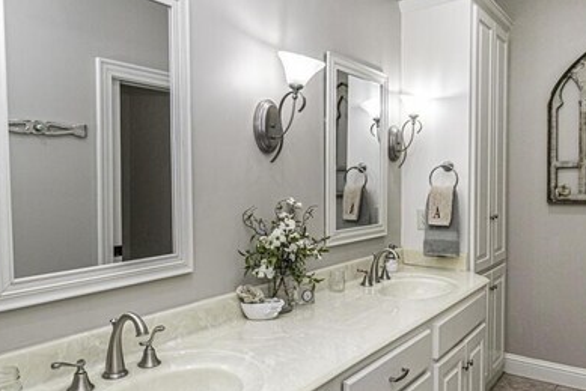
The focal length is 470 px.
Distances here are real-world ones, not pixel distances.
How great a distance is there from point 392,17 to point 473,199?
3.79 ft

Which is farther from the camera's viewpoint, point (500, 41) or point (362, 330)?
point (500, 41)

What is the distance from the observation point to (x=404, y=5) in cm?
282

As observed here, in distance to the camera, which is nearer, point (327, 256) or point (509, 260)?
point (327, 256)

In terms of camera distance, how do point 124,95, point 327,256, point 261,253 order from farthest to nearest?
point 327,256 > point 261,253 > point 124,95

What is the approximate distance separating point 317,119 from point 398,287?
0.97 metres

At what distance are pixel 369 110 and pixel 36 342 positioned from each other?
1886 mm

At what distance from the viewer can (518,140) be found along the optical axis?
3.16 m

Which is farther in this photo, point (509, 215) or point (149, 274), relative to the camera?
point (509, 215)

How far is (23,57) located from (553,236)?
3.08 metres

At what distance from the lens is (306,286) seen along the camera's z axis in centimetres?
189

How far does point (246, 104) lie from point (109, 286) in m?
0.82

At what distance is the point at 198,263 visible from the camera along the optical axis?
158cm

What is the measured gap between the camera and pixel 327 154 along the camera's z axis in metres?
2.19

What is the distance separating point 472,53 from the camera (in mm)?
2616

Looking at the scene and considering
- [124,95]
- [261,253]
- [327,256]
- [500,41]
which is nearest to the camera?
[124,95]

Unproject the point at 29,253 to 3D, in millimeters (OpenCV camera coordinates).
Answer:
(-658, 146, 1163)

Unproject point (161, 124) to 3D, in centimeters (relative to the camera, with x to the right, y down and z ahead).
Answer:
(-41, -22, 146)

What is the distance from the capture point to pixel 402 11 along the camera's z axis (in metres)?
2.83

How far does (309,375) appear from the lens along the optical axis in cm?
119

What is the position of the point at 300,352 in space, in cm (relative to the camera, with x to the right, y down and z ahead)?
(2, 46, 135)

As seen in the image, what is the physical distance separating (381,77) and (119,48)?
1604 mm

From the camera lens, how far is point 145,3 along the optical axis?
4.66ft
